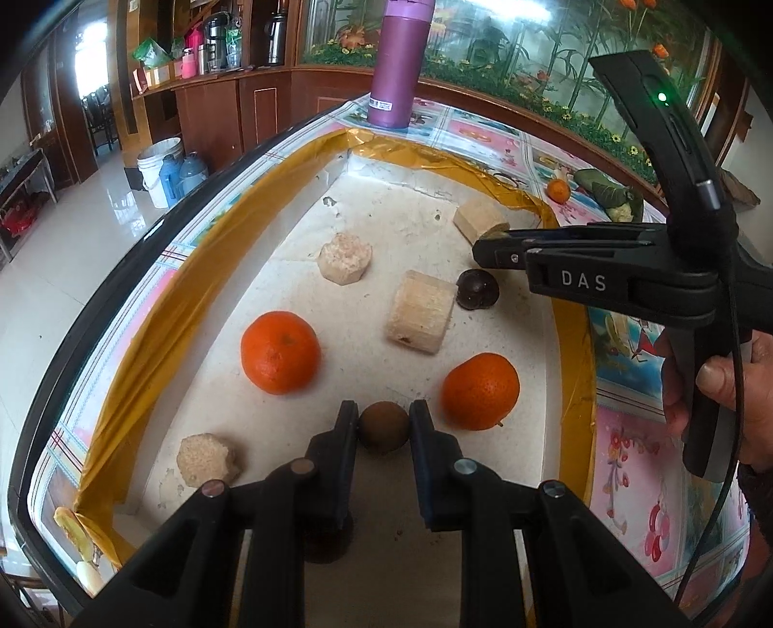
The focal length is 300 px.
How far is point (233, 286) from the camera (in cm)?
14.0
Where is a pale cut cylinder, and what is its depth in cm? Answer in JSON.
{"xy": [421, 312], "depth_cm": 12.9}
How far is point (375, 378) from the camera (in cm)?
13.9
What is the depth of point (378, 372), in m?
0.141
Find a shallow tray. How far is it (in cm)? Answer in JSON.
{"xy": [573, 338], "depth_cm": 13.9}
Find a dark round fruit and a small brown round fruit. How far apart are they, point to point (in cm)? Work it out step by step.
Dark round fruit: at (477, 289), depth ~ 16.1 cm
Small brown round fruit: at (384, 426), depth ~ 10.7 cm
Difference in the image plane ~ 8.0 cm
Depth difference = 16.1 - 10.7 = 5.4 cm
Straight-line distance = sqrt(difference in the image plane**2 + depth difference**2) = sqrt(8.0**2 + 5.4**2) = 9.7 cm
